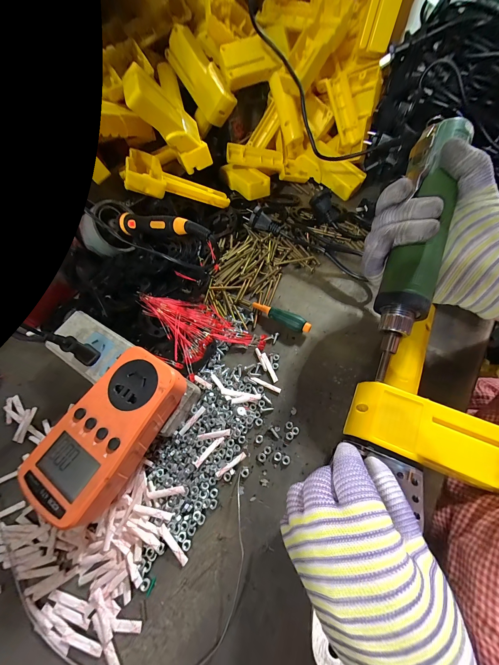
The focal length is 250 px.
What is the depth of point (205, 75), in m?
0.352
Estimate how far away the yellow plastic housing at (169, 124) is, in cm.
33.2
